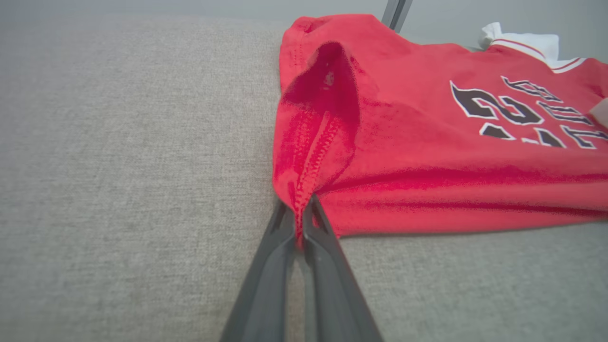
[request] Which is closest to the camera between the spot at pixel (122, 167) and the spot at pixel (557, 135)?
[reply] The spot at pixel (122, 167).
[request] depth of the spot at pixel (471, 313)
No need to be exact. Spell it out.
[reply] Ten centimetres.
[request] Between the spot at pixel (214, 22) and the spot at pixel (471, 313), how far is it? No need to be exact. Spell it out.
[reply] Thirty-three centimetres.
[request] From the camera's point of view, is the spot at pixel (214, 22) more than 37 centimetres away? True or false?
[reply] False.
[request] Of the spot at pixel (67, 16) and the spot at pixel (466, 240), which has the smaller depth?
[reply] The spot at pixel (466, 240).
[request] how far the spot at pixel (557, 135) from the spot at pixel (88, 135)
No need to be exact. Spell it out.
[reply] Thirty-three centimetres.
[request] At what distance from the camera does the spot at pixel (88, 135) appear? No need to be exact. Spell it out.
[reply] Twelve centimetres.
